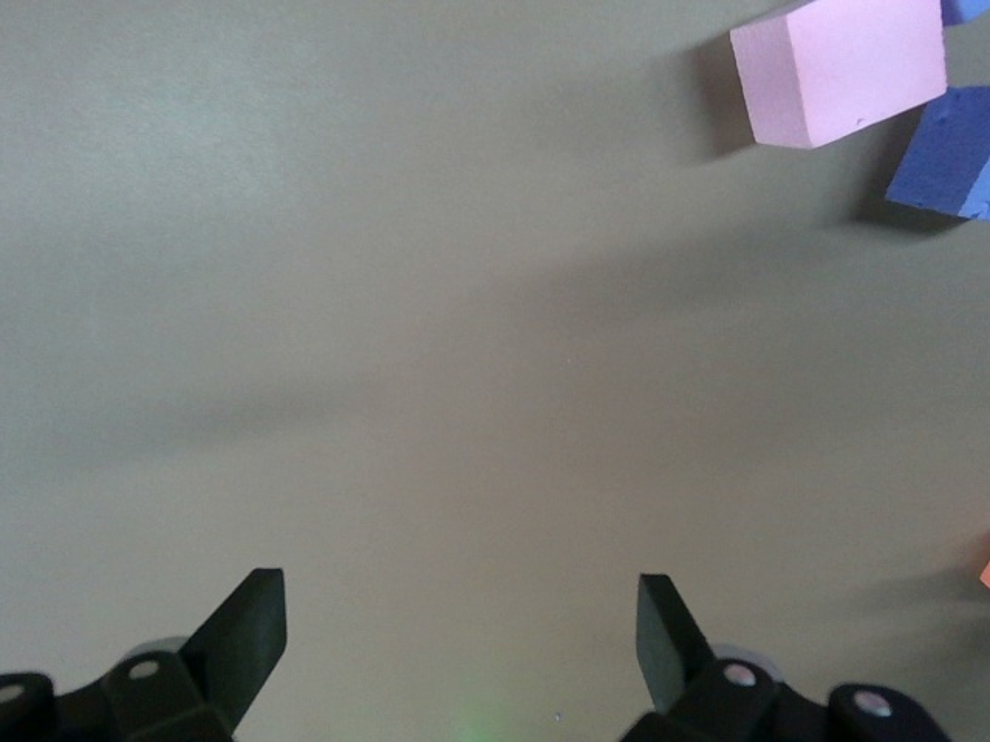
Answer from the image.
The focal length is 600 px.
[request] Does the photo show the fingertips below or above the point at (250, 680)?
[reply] above
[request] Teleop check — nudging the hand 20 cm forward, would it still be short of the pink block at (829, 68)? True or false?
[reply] false
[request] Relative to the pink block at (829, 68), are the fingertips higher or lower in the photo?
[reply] lower
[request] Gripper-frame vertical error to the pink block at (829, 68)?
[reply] up 19.2 cm
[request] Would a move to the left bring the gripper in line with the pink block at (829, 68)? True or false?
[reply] false
